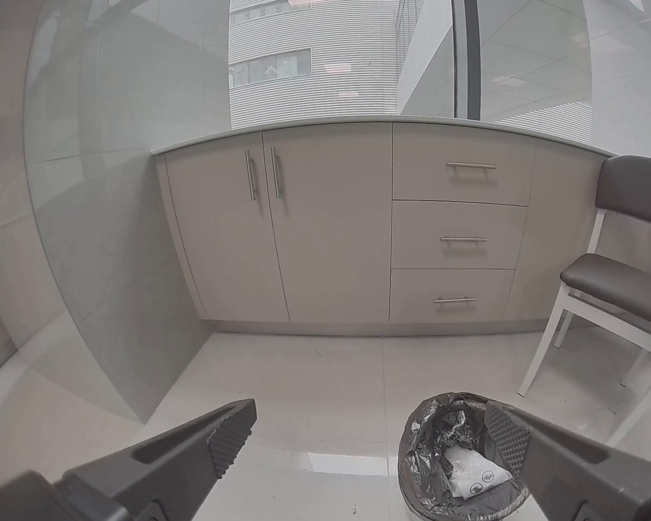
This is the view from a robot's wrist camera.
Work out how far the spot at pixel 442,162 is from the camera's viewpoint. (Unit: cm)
approximately 62.7 centimetres
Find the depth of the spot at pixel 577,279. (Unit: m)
approximately 0.390 metres
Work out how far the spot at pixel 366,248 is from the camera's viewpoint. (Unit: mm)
approximately 767 millimetres
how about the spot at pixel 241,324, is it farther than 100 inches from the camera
no
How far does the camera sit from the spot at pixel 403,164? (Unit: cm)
approximately 65.2 centimetres
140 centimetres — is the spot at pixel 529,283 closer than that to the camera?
yes
